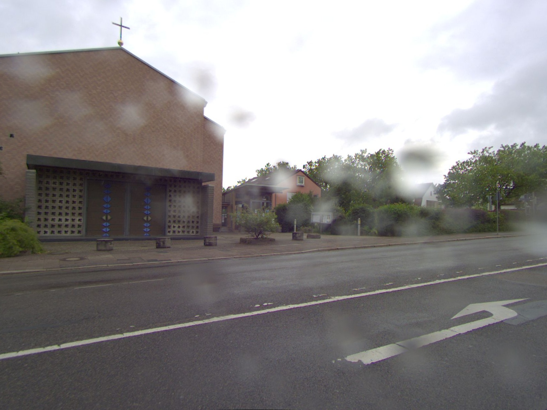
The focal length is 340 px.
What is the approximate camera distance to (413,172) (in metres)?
50.1

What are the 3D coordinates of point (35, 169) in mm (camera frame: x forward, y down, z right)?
(16326, -1682, -11917)

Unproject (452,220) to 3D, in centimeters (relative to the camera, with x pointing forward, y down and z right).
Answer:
(2597, 116, 1339)

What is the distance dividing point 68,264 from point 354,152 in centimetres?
6364

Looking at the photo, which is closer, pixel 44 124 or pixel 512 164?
pixel 44 124

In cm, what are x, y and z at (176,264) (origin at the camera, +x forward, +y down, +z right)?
(968, 166, -283)

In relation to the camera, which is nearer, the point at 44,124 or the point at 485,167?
the point at 44,124

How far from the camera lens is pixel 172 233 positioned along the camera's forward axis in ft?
66.4

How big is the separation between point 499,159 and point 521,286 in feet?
177

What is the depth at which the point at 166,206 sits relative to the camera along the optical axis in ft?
66.3

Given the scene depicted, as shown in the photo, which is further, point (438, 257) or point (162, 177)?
point (162, 177)

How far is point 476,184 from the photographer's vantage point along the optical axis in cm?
5139

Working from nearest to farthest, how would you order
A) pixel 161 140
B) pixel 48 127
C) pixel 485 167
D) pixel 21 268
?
pixel 21 268, pixel 48 127, pixel 161 140, pixel 485 167

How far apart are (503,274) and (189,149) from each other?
2119cm

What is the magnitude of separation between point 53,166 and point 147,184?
4813 millimetres

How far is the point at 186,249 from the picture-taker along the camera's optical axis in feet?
41.9

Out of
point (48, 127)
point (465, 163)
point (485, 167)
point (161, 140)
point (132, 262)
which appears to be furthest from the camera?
point (465, 163)

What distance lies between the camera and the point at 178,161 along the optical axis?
2433 centimetres

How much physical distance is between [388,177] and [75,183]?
4334 centimetres

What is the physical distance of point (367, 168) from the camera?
68.5 meters

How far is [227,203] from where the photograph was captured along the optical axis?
3034cm

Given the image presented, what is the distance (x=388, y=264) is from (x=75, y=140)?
19822mm

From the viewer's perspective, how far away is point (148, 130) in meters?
23.0
